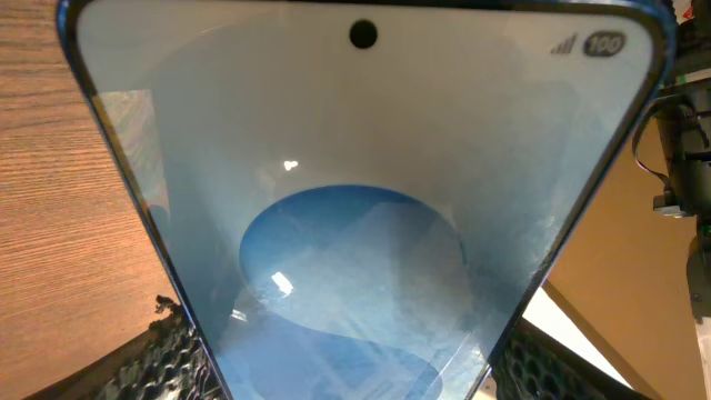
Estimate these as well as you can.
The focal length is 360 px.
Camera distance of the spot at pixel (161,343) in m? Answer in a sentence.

The distance from the camera to the spot at pixel (161,343) is 0.07 meters.

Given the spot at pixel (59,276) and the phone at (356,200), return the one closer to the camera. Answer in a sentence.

Depth-wise, of the spot at pixel (59,276) and the phone at (356,200), the nearer is the phone at (356,200).

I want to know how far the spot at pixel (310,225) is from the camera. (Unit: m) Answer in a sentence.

The depth at the spot at pixel (310,225) is 0.07 meters.

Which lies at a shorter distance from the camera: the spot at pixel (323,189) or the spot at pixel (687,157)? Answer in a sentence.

Comparing the spot at pixel (323,189) and the spot at pixel (687,157), the smaller distance from the camera belongs to the spot at pixel (323,189).

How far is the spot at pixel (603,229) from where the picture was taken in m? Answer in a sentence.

Along the camera's viewing axis, the spot at pixel (603,229) is 0.72 meters out.

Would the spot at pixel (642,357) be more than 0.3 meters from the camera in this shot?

Yes

